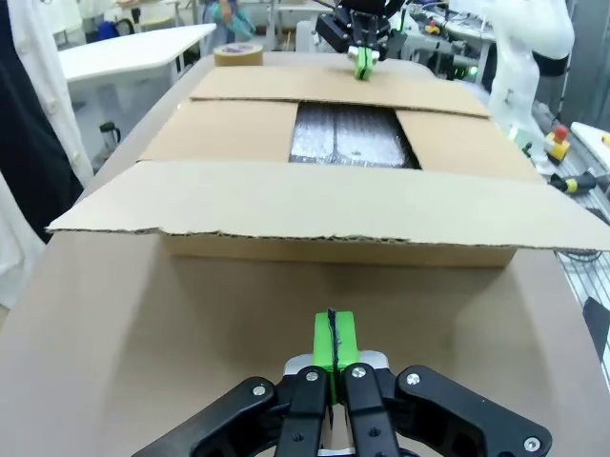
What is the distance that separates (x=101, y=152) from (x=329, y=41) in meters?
1.394

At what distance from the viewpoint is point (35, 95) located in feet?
1.305

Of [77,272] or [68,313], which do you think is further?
[77,272]

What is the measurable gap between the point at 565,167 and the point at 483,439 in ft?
3.340

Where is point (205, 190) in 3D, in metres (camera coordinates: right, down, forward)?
(-0.056, -0.024, 0.190)

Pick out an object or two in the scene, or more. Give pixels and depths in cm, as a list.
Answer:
- brown tape roll (237, 52): 67.7 cm

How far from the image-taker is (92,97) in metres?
3.108

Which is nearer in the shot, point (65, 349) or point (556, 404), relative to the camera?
point (556, 404)

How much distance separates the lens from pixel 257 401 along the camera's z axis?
0.314ft

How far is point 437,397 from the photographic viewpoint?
3.48 inches

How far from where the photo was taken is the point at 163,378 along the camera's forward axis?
23.4 centimetres

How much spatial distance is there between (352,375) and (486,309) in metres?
0.239

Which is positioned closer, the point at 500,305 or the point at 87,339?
the point at 87,339

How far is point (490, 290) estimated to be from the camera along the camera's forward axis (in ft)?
0.982

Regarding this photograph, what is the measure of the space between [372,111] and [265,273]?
0.756 ft

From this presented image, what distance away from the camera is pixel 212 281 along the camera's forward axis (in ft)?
0.996

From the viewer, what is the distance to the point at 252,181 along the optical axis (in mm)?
205

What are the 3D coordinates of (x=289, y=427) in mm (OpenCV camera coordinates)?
(-4, 54, 85)
